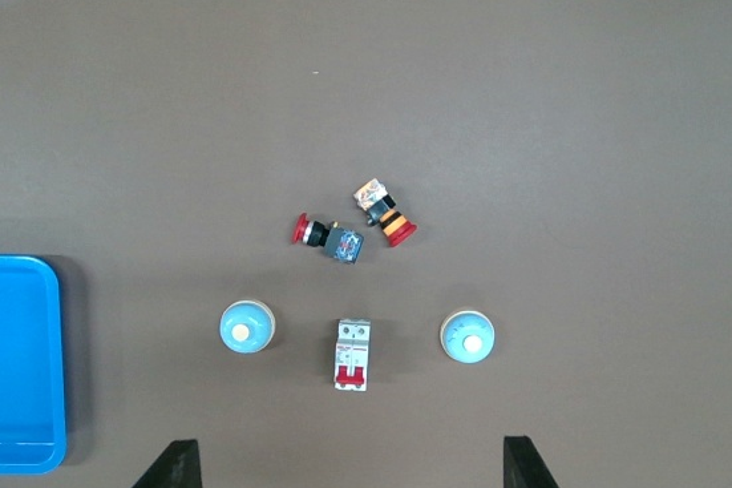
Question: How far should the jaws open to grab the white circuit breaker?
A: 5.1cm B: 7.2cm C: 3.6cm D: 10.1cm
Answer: C

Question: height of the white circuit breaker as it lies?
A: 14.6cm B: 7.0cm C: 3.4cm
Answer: B

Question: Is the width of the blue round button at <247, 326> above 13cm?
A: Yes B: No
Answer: B

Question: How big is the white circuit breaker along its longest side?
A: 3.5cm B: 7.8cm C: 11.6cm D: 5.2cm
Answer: B

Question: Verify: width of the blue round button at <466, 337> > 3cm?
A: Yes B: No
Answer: A

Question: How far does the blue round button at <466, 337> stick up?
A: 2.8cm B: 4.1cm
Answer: B

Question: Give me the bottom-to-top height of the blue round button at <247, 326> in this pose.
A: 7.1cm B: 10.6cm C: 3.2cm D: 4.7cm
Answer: D

